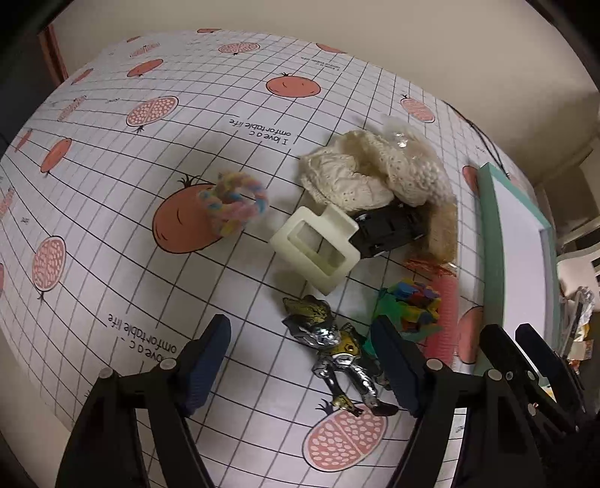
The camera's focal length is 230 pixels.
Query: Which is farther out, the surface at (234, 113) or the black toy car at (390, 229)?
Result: the surface at (234, 113)
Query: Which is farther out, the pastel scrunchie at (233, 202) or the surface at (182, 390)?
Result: the pastel scrunchie at (233, 202)
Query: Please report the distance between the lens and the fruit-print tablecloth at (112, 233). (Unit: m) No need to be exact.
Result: 0.15 metres
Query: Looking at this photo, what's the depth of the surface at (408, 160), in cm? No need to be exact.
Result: 15 centimetres
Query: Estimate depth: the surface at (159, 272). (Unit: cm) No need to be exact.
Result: 15 centimetres
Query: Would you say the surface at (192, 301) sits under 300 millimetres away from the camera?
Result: yep
